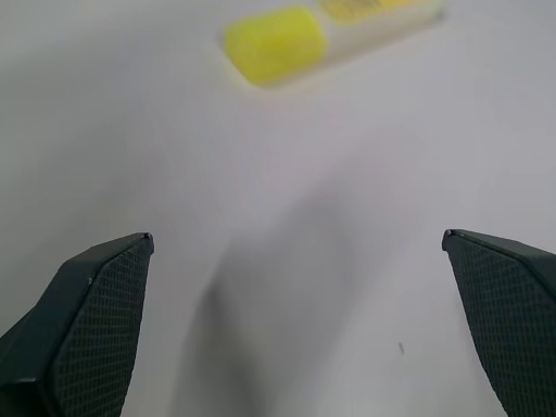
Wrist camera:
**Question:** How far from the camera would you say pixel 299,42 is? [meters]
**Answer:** roughly 0.174 meters

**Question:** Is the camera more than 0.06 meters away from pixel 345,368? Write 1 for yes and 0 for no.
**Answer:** 1

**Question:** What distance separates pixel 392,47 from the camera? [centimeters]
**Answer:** roughly 18.5 centimeters

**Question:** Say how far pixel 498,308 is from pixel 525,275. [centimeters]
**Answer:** roughly 1.1 centimeters

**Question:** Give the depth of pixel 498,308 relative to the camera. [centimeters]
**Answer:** roughly 8.1 centimeters

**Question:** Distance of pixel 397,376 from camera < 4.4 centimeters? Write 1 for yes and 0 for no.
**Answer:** 0

